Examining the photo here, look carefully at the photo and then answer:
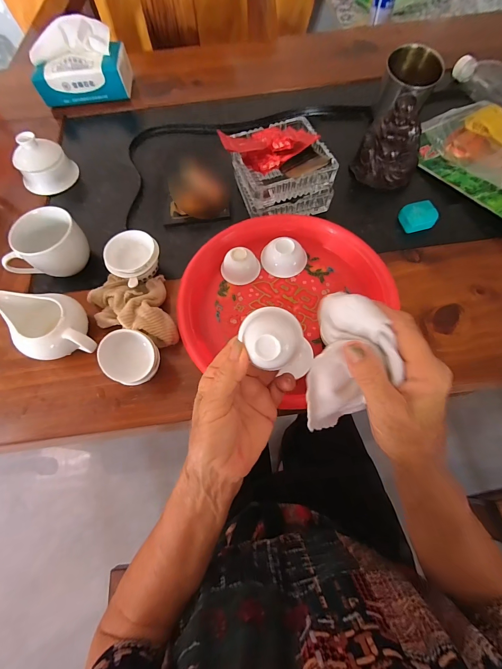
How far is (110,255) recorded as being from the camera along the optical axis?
38.4cm

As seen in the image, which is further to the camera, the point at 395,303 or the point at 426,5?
the point at 426,5

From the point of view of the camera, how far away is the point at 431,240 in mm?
430

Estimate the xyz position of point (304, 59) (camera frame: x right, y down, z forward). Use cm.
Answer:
(10.9, -55.8, 61.5)

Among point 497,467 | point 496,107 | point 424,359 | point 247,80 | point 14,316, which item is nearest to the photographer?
point 424,359

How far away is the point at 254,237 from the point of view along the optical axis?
0.41 meters

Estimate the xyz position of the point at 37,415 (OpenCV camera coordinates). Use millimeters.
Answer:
(-247, 94, 352)

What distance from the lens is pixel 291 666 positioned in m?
0.20

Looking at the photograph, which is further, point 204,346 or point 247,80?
point 247,80

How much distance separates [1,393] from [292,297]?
0.37 m

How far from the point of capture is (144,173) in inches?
20.09

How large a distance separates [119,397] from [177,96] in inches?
23.28

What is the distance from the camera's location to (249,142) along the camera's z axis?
42.1cm

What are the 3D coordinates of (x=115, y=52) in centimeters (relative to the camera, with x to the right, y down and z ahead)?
(-24.2, -50.5, 54.2)

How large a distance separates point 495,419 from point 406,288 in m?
0.85

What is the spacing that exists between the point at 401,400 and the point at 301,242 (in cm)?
27.0

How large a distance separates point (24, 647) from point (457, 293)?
1.33 meters

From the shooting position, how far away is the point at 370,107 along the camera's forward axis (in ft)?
1.81

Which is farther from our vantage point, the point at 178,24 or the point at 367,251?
the point at 178,24

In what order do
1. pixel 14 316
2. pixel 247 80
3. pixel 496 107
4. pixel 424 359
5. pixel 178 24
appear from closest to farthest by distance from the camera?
pixel 424 359 < pixel 14 316 < pixel 496 107 < pixel 247 80 < pixel 178 24

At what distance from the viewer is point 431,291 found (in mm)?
389

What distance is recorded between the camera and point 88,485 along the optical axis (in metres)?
0.99

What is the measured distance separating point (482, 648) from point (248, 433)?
0.670ft
